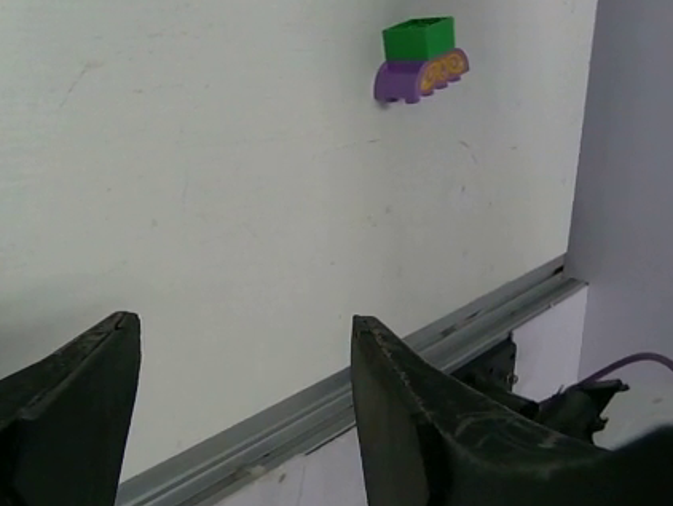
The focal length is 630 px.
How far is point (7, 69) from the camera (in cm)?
24.4
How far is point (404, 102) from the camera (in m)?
0.423
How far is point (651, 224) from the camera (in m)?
0.672
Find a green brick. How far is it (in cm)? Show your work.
Pixel: (421, 37)
Opposite edges: (385, 42), (453, 36)
Size in the image = √((453 − 385)² + (42 − 36)²) = 68 px
Real size ≈ 4.2 cm
Distance from the camera = focal length × real size ÷ size in the image = 630 × 4.2 ÷ 68 = 38.9 cm
